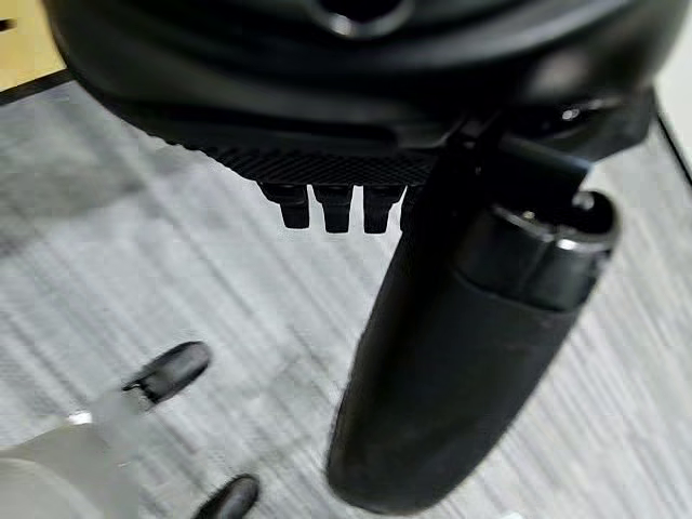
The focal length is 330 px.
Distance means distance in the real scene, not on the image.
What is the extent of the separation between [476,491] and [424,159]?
3.242 ft

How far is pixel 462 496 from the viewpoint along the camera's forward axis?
81.5 cm

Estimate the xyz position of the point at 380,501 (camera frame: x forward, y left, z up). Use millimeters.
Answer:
(79, -4, -53)

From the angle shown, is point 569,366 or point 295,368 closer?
point 295,368

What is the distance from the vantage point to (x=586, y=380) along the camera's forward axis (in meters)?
1.10

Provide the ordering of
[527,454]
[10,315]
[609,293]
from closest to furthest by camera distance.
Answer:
[10,315], [527,454], [609,293]

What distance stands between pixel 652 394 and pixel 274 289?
145.5 centimetres

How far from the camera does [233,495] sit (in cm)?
61.1

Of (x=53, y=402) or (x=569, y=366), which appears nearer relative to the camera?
(x=53, y=402)

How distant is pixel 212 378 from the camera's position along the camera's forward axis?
2.083 feet

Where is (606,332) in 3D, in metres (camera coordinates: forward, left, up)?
(1.190, -0.872, -0.200)

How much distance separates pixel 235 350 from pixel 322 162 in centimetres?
65.7

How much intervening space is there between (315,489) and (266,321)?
1.178ft

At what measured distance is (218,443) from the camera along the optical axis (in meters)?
0.63

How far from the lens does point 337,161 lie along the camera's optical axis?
0.237 ft

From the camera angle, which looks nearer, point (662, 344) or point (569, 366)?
point (569, 366)

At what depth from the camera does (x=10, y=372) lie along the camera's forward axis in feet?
1.72

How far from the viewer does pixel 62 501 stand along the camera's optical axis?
0.21 m

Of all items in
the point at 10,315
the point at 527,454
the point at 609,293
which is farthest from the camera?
the point at 609,293

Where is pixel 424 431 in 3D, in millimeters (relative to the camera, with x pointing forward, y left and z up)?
(65, -12, -30)

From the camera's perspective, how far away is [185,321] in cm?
62.7

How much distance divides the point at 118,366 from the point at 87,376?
4.7cm
